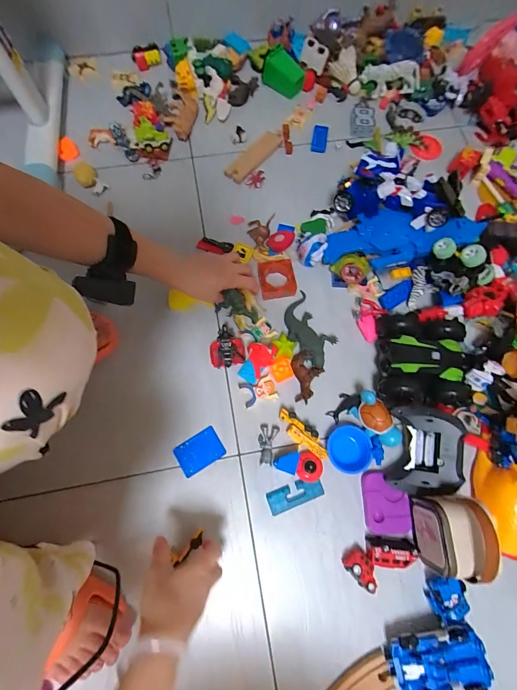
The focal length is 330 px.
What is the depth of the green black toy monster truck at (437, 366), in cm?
52.0
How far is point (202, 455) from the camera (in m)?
0.501
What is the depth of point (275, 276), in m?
0.568
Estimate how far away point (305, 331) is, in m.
0.534
